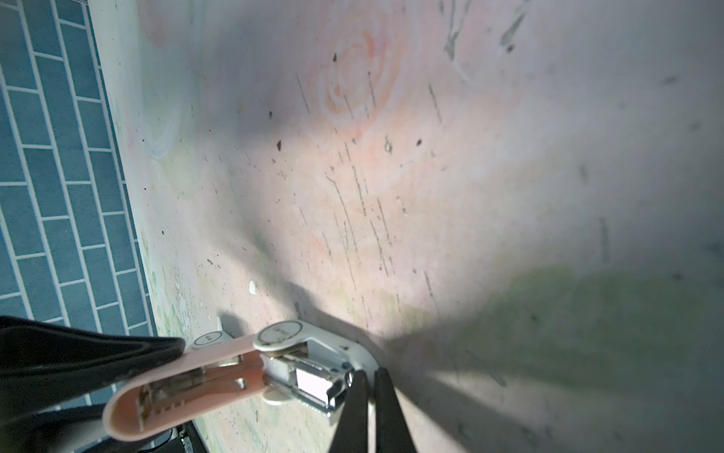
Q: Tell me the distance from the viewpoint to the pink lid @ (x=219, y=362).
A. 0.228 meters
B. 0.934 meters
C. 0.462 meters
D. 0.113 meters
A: D
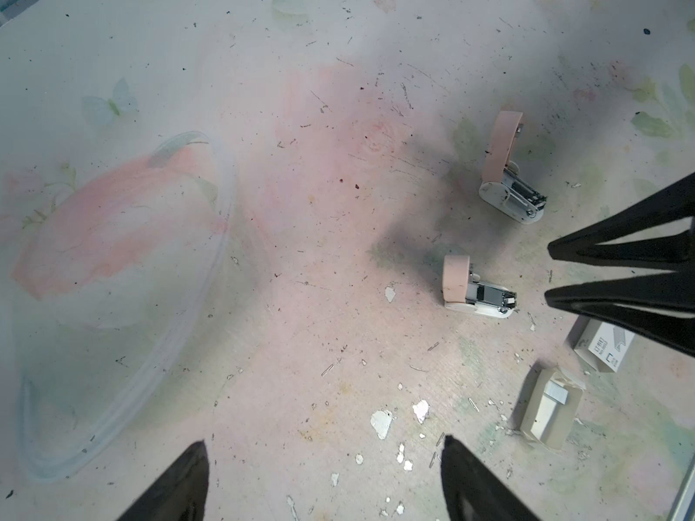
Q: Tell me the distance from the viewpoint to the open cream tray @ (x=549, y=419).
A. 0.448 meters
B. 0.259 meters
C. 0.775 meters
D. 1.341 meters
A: B
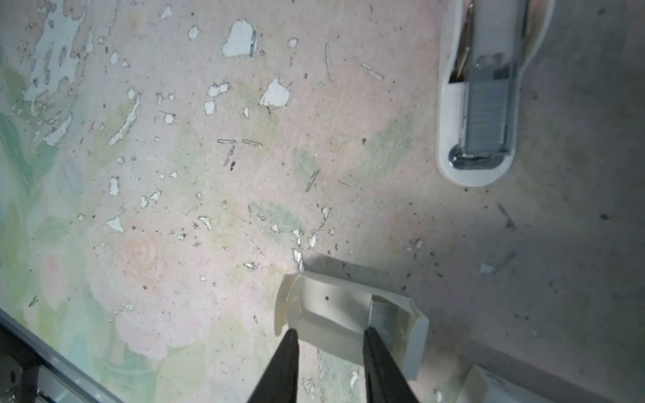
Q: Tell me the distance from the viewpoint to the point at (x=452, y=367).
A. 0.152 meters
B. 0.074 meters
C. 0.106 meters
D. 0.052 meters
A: C
